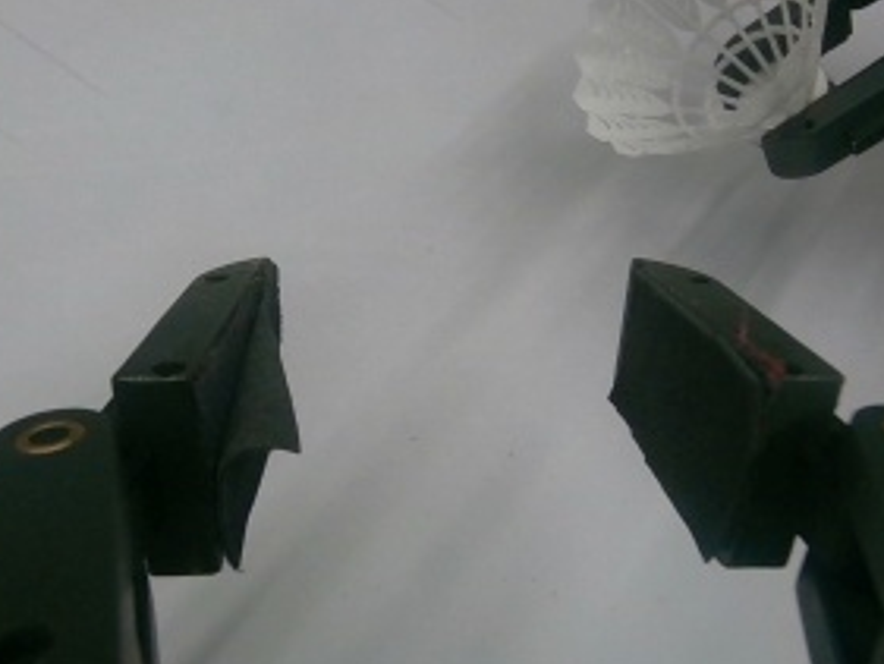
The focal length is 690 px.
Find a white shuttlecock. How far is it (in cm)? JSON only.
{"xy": [699, 55], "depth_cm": 19.1}
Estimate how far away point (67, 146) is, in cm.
21.0
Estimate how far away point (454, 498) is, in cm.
18.4
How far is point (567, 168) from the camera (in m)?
0.245
